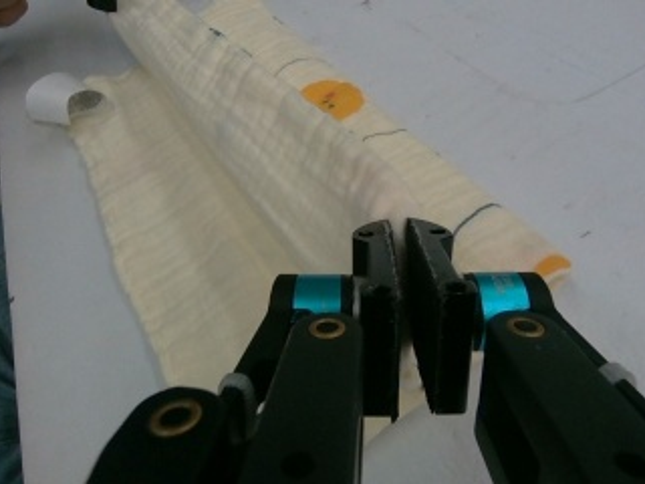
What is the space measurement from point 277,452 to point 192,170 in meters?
0.21

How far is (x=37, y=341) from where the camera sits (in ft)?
0.64

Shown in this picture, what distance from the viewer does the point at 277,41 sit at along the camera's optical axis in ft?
0.95

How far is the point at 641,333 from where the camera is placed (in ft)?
0.45

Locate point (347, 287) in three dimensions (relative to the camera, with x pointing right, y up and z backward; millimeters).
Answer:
(5, -9, -84)

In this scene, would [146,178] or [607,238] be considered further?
[146,178]

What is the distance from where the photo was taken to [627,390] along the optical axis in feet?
0.19

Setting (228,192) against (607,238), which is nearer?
(607,238)

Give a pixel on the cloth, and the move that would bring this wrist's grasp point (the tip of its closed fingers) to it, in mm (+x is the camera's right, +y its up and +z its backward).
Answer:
(259, 160), offset (-44, 42, -80)

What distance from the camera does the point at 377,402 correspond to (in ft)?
0.26

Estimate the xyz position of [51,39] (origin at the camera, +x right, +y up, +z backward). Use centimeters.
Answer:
(-22.1, 16.6, -37.1)

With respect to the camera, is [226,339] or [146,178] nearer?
[226,339]

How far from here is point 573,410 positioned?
1.97 inches

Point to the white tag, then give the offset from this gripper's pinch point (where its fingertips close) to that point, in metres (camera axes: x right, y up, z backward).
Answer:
(61, 97), offset (-0.164, 0.088, -0.146)

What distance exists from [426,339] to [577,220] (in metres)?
0.12

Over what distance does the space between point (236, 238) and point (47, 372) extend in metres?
0.09

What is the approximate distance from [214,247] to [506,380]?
0.524 feet

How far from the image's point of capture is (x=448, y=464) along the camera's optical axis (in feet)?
0.42

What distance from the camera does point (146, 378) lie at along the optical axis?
0.17 meters
